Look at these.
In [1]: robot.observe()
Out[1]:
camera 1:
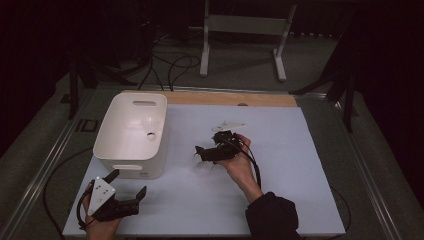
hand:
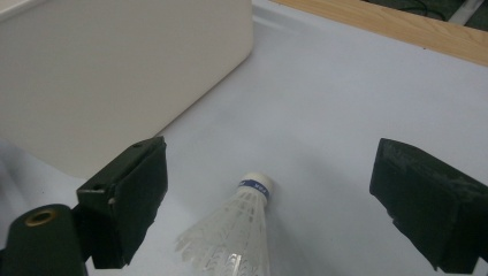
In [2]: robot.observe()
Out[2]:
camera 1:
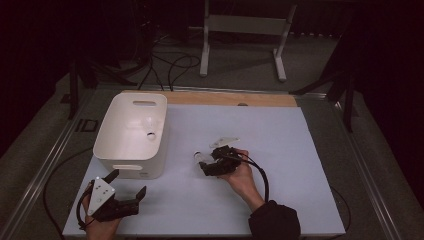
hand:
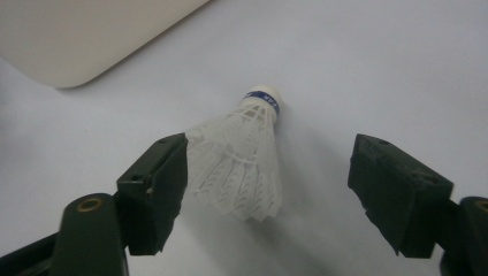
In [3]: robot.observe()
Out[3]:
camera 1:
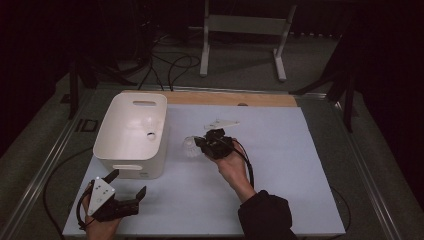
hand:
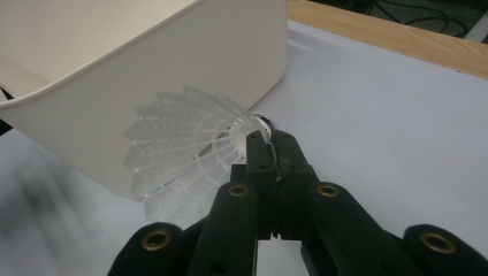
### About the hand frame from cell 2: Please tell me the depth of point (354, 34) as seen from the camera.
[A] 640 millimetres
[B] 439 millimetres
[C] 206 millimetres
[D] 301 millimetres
C

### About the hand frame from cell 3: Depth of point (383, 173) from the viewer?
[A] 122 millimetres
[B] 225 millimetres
B

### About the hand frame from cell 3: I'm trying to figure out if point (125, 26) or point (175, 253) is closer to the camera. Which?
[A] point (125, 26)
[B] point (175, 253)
B

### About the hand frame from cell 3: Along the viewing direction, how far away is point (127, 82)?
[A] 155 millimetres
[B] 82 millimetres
A

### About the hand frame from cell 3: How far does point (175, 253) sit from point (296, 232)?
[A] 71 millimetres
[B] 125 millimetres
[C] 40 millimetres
C

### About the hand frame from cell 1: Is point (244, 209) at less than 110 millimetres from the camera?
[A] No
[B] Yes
A

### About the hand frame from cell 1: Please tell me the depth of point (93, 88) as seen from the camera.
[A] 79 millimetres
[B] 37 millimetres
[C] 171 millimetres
C

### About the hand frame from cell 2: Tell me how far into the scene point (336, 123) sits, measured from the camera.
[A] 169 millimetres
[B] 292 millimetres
A

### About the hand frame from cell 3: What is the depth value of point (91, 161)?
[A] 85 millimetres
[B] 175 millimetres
B

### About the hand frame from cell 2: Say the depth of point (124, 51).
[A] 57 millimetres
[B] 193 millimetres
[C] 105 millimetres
B

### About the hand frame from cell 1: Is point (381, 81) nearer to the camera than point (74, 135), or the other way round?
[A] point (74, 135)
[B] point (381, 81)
A

